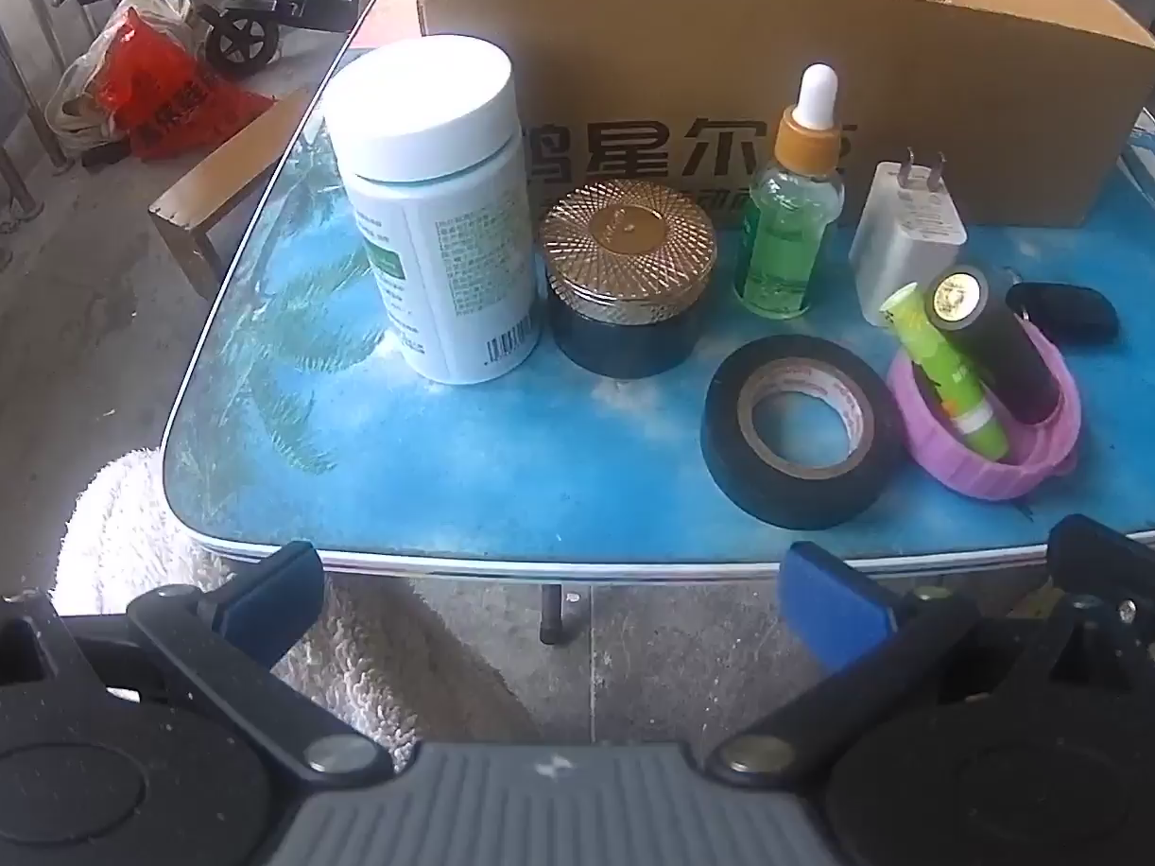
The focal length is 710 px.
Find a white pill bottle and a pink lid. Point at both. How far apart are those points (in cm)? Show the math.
White pill bottle: pixel (421, 116), depth ~ 16.5 cm
Pink lid: pixel (1041, 454), depth ~ 20.4 cm
Offset in the image plane ~ 22.4 cm
Depth offset = 20.4 - 16.5 = 3.9 cm
Straight-line distance = sqrt(offset in the image plane**2 + depth offset**2) = sqrt(22.4**2 + 3.9**2) = 22.7 cm
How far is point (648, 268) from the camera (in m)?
0.218
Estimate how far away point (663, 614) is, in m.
0.748
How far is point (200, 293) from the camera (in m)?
0.932
